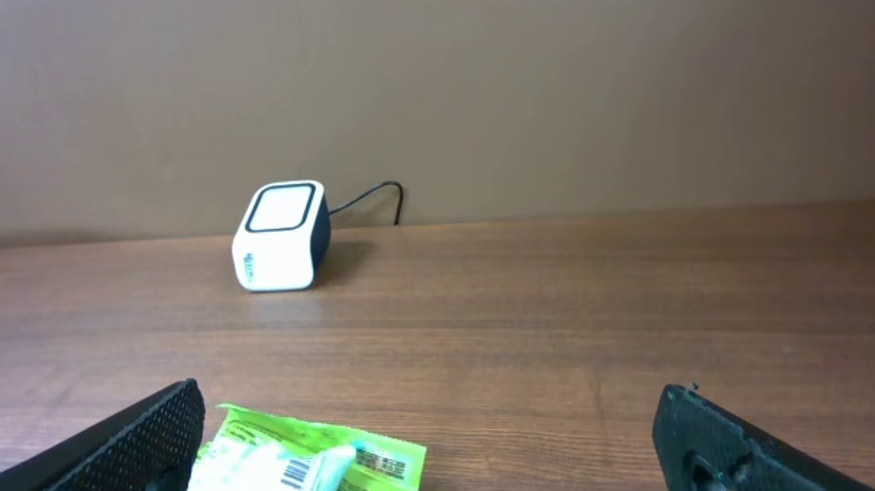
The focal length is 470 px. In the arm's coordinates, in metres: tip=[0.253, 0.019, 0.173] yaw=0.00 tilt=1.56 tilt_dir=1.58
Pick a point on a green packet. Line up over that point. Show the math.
Green packet: at (386, 459)
Where the gripper would land: below the picture
Error right in the picture ≈ -0.042 m
Error up in the picture ≈ 0.116 m
Picture right, in the arm's axes = (cos(yaw), sin(yaw)) = (cos(0.00), sin(0.00)) = (1.000, 0.000)
Picture up, in the arm's axes = (-sin(yaw), cos(yaw)) = (0.000, 1.000)
Move = error right × picture right + error up × picture up = -0.042 × (1.000, 0.000) + 0.116 × (0.000, 1.000) = (-0.042, 0.116) m
Target = tip + move = (0.253, 0.019) + (-0.042, 0.116) = (0.211, 0.135) m
Distance to move = √((-0.042)² + 0.116²) = 0.123 m
Lined up before the move (within 0.02 m)? 0.123 ≥ 0.02, so no
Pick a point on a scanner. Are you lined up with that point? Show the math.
Scanner: at (281, 235)
Where the gripper would land: below the picture
Error right in the picture ≈ -0.175 m
Error up in the picture ≈ 0.377 m
Picture right, in the arm's axes = (cos(yaw), sin(yaw)) = (cos(0.00), sin(0.00)) = (1.000, 0.000)
Picture up, in the arm's axes = (-sin(yaw), cos(yaw)) = (0.000, 1.000)
Move = error right × picture right + error up × picture up = -0.175 × (1.000, 0.000) + 0.377 × (0.000, 1.000) = (-0.175, 0.377) m
Target = tip + move = (0.253, 0.019) + (-0.175, 0.377) = (0.078, 0.396) m
Distance to move = √((-0.175)² + 0.377²) = 0.416 m
Lined up (within 0.02 m)? 0.416 ≥ 0.02, so no
